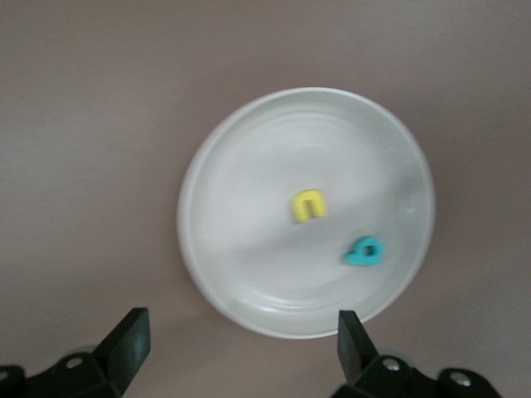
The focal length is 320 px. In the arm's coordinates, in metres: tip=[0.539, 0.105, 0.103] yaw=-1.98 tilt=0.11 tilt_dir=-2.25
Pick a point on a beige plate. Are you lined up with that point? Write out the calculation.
Beige plate: pixel (241, 274)
Going straight down, the gripper lands at: (240, 255)
Error right in the image: about 0.000 m
Error up in the image: about -0.016 m
Image right, in the arm's axes = (cos(yaw), sin(yaw)) = (cos(-1.98), sin(-1.98)) = (-0.398, -0.917)
Image up, in the arm's axes = (-sin(yaw), cos(yaw)) = (0.917, -0.398)
Move = error right * image right + error up * image up = 0.000 * (-0.398, -0.917) + (-0.016) * (0.917, -0.398) = (-0.015, 0.006) m
New position = tip + move = (0.539, 0.105) + (-0.015, 0.006) = (0.524, 0.111) m
Distance to move = sqrt((-0.015)^2 + 0.006^2) = 0.016 m
Lined up (within 0.02 m)? 0.016 < 0.02, so yes
